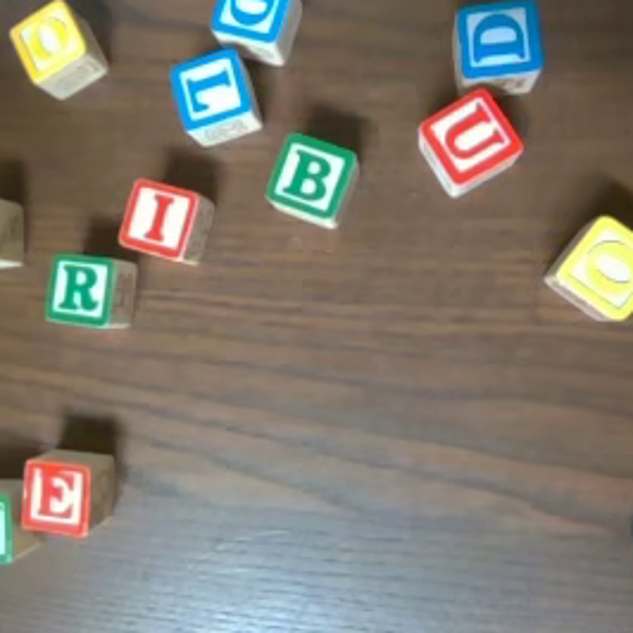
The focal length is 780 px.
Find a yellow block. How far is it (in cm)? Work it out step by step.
Pixel: (48, 34)
Edges: (23, 56), (78, 23)
Size in pixels = √((78 − 23)² + (56 − 23)²) = 64 px
Real size ≈ 3.0 cm
Depth = focal length × real size ÷ size in pixels = 780 × 3.0 ÷ 64 = 36.6 cm
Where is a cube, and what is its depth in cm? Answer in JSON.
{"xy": [610, 270], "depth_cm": 28.8}
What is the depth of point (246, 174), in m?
0.35
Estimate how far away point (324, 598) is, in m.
0.33
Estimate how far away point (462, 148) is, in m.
0.30
